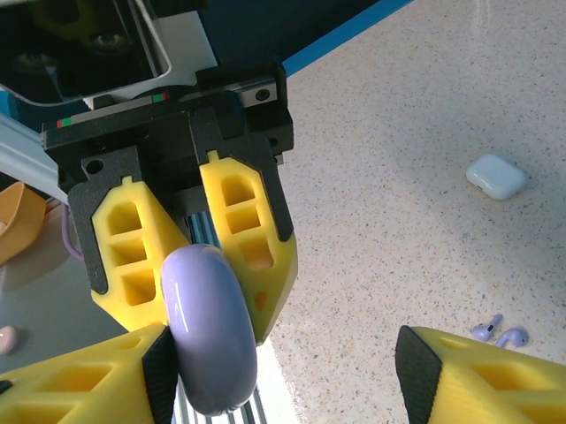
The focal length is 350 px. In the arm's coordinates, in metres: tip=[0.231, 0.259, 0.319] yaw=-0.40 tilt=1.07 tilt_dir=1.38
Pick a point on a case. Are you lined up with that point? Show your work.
Case: at (208, 336)
Where the gripper would land if it went straight down: (406, 411)
Offset right in the picture ≈ -0.015 m
Offset up in the picture ≈ -0.001 m
Picture right, in the arm's axes = (cos(yaw), sin(yaw)) = (cos(-0.40), sin(-0.40)) = (0.921, -0.389)
Picture up, in the arm's axes = (-sin(yaw), cos(yaw)) = (0.389, 0.921)
Move = offset right · picture right + offset up · picture up = -0.015 · (0.921, -0.389) + (-0.001) · (0.389, 0.921) = (-0.014, 0.005) m
New position = tip + move = (0.231, 0.259) + (-0.014, 0.005) = (0.217, 0.264) m
Length of the move = √((-0.014)² + 0.005²) = 0.015 m
Lined up (within 0.02 m)? 0.015 < 0.02, so yes
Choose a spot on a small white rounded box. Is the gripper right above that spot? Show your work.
Small white rounded box: at (498, 175)
Where the gripper would land if it went straight down: (406, 411)
Offset right in the picture ≈ 0.149 m
Offset up in the picture ≈ 0.232 m
Picture right, in the arm's axes = (cos(yaw), sin(yaw)) = (cos(-0.40), sin(-0.40)) = (0.921, -0.389)
Picture up, in the arm's axes = (-sin(yaw), cos(yaw)) = (0.389, 0.921)
Move = offset right · picture right + offset up · picture up = 0.149 · (0.921, -0.389) + 0.232 · (0.389, 0.921) = (0.227, 0.156) m
New position = tip + move = (0.231, 0.259) + (0.227, 0.156) = (0.458, 0.415) m
Length of the move = √(0.227² + 0.156²) = 0.275 m
Lined up (within 0.02 m)? 0.275 ≥ 0.02, so no
